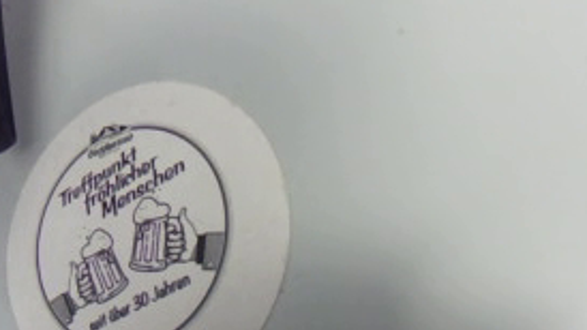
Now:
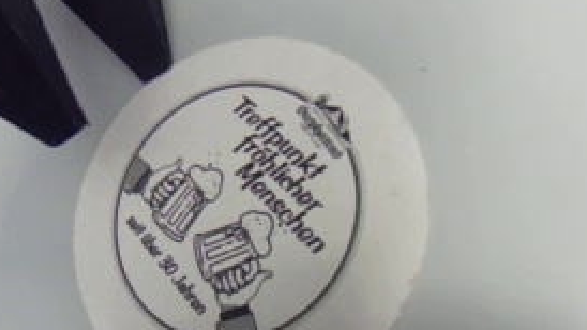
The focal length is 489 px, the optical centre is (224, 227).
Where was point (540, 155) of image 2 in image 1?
[506, 95]
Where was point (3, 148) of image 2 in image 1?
out of view
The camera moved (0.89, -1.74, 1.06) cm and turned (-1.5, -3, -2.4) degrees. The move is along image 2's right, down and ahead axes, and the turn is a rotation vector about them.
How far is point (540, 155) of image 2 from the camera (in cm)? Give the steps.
Same point in image 1: (506, 95)
Lens distortion: too large to triangulate
Estimated depth ≈ 9.2 cm
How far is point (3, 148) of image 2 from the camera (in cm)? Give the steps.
Same point in image 1: out of view, so can't triangulate
Estimated depth ≈ 17.2 cm
